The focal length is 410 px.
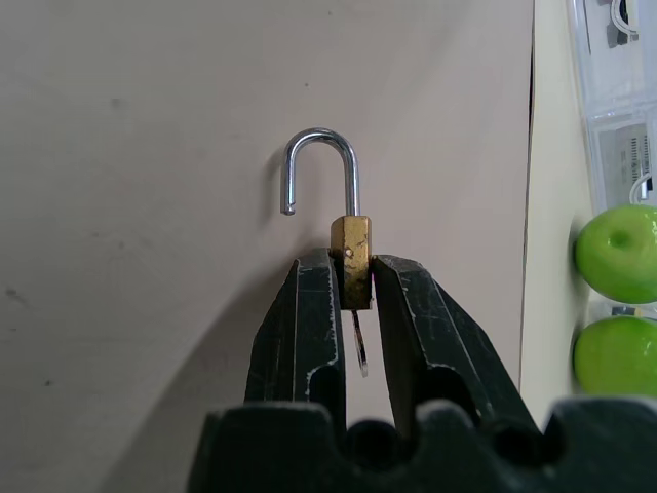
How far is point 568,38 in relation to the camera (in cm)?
33.3

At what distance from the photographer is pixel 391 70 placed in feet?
0.469

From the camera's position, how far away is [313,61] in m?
0.113

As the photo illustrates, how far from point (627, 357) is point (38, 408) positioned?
331mm

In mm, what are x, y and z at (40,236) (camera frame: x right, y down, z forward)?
(-47, -1, 65)

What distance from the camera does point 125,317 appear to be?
74mm

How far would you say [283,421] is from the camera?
55 mm

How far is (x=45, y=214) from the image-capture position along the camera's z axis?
6.6cm

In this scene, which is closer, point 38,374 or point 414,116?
point 38,374

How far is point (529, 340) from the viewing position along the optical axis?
0.233m

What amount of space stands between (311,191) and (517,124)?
190mm

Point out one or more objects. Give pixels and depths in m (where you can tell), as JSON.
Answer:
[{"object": "thin silvery key", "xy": [360, 350]}, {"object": "small golden brass padlock", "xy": [352, 253], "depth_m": 0.104}]

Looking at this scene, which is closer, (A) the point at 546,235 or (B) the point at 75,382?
(B) the point at 75,382

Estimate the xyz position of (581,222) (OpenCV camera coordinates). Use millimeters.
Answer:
(214, -19, 337)

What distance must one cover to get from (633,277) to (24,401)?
0.328m

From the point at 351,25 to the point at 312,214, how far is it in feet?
0.217

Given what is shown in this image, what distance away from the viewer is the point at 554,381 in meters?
0.267

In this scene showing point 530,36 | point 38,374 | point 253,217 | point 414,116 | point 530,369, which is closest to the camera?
point 38,374
